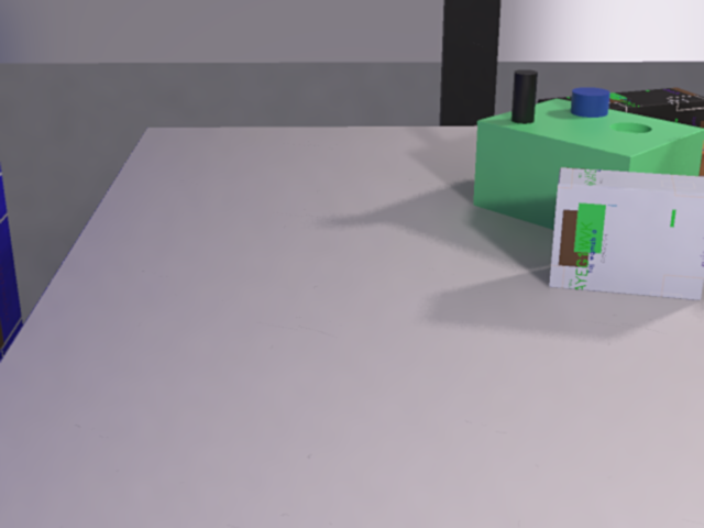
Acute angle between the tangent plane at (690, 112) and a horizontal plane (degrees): 90 degrees
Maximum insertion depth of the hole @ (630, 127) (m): 0.006 metres
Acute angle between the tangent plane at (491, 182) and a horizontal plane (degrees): 90 degrees
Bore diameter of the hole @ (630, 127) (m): 0.029 metres
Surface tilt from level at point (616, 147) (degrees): 2 degrees
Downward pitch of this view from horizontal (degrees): 23 degrees
